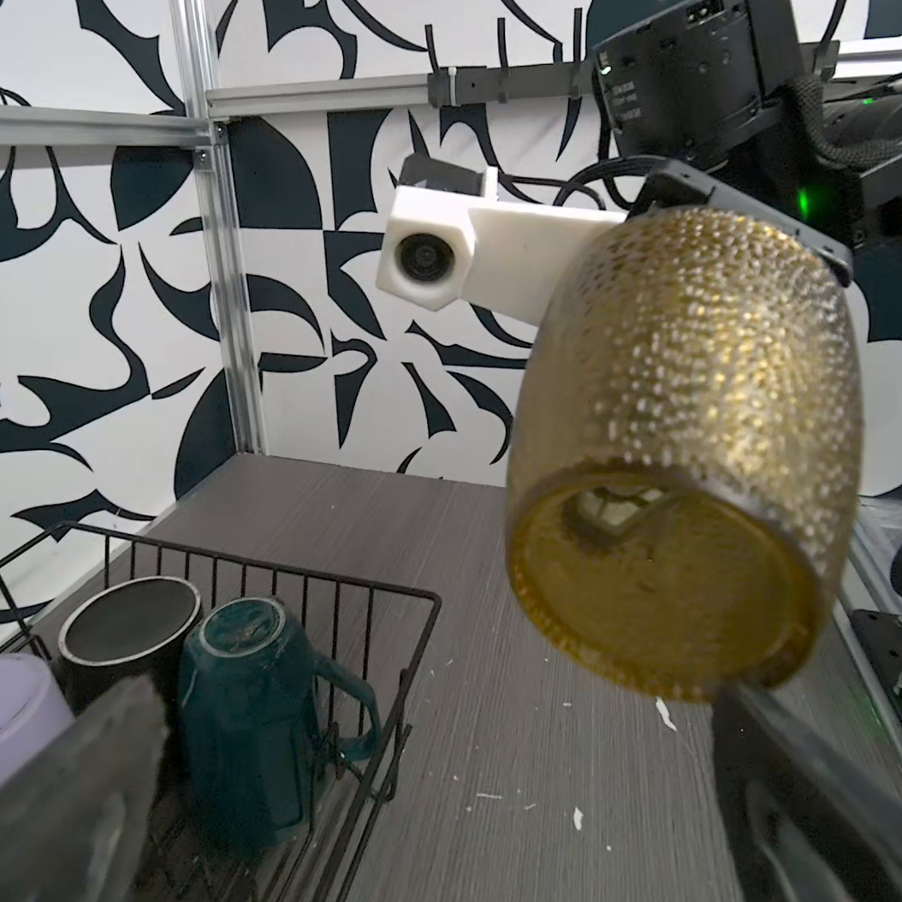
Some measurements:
Does the left side of the frame lie nearer to the dark-green mug than the right side does?

yes

From the camera's view, is it false that the dark-green mug is to the right of the gripper?

yes

